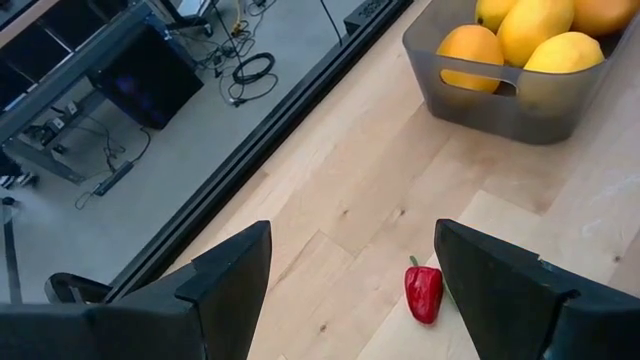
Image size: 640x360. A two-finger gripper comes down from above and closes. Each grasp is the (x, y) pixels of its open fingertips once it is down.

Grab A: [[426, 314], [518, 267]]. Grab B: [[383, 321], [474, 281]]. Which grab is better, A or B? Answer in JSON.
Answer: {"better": "B", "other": "finger_hits_object"}

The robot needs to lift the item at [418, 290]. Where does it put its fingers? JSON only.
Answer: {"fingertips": [[395, 305], [458, 289]]}

